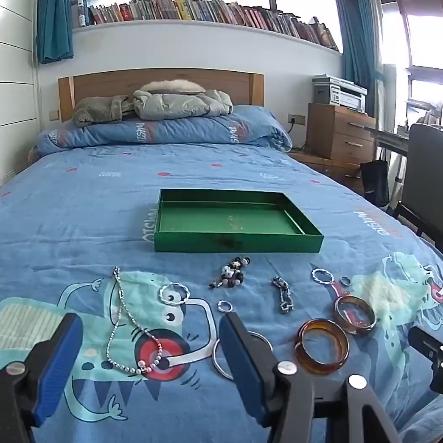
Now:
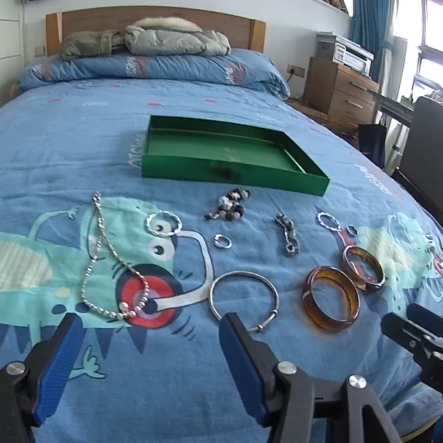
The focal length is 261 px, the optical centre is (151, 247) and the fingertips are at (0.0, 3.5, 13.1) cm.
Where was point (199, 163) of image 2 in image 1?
[205, 236]
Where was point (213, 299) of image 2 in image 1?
[216, 355]
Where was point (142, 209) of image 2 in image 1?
[155, 281]
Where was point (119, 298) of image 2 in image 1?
[138, 357]
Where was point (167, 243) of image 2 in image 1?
[177, 310]
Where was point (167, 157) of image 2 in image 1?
[177, 233]
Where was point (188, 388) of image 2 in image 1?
[195, 427]
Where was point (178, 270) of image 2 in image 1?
[186, 333]
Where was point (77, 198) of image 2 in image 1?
[99, 272]
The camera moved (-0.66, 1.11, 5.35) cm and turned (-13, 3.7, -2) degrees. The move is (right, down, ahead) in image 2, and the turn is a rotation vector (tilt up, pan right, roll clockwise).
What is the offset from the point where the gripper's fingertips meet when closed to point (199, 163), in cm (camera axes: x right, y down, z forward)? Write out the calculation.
Match in image 1: (205, 236)
Lens distortion: too large to triangulate
Depth by eye ~ 34.0 cm
Right of the camera ~ 6.6 cm
Down from the camera ~ -11.5 cm
From the fingertips = (right, down, depth) - fingertips = (6.6, -11.5, 34.0) - (0.0, 3.5, 13.1) = (6.6, -15.0, 20.9) cm
Between the fingers? no
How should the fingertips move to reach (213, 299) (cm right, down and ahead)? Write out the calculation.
Match in image 1: (216, 355)
Lens distortion: too large to triangulate
Depth by eye ~ 23.2 cm
Right of the camera ~ 5.7 cm
Down from the camera ~ 4.8 cm
From the fingertips = (right, down, depth) - fingertips = (5.7, 4.8, 23.2) - (0.0, 3.5, 13.1) = (5.7, 1.3, 10.1) cm
Between the fingers? no
